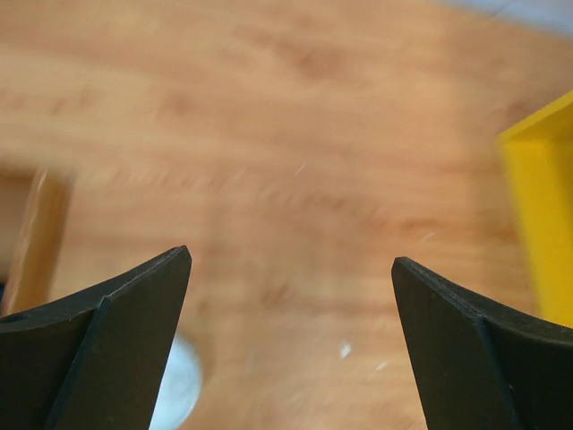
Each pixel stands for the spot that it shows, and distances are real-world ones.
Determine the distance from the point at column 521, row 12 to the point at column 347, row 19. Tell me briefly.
I get 29.9 centimetres.
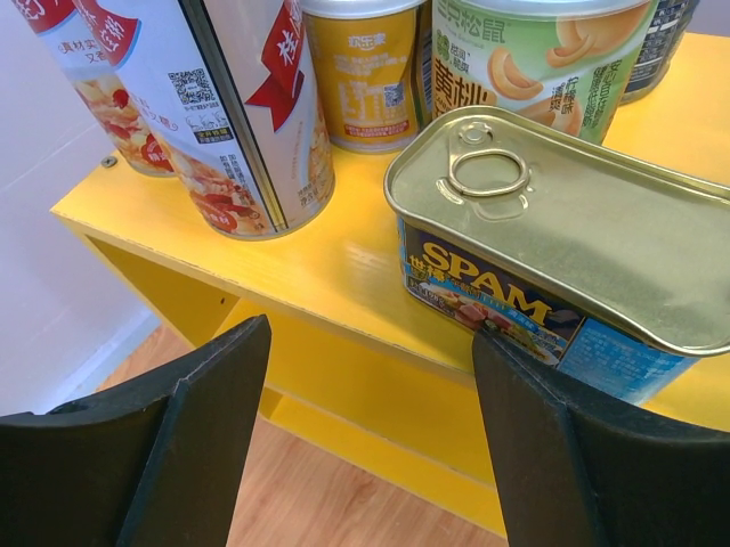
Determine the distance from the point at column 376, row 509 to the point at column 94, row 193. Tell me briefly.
I get 37.8 centimetres.
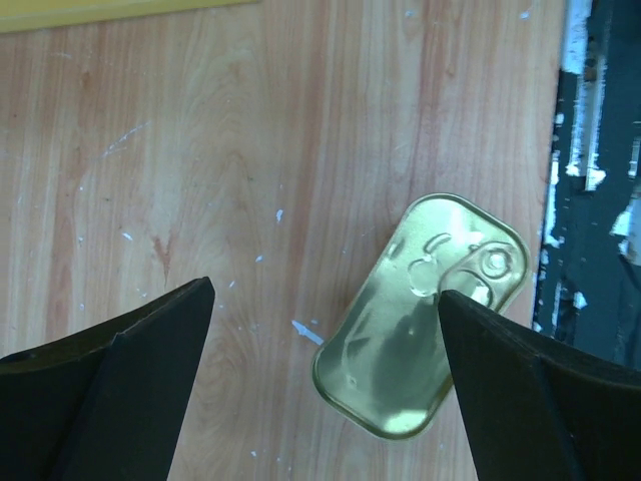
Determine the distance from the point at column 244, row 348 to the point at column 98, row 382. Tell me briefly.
I get 14.4 centimetres.
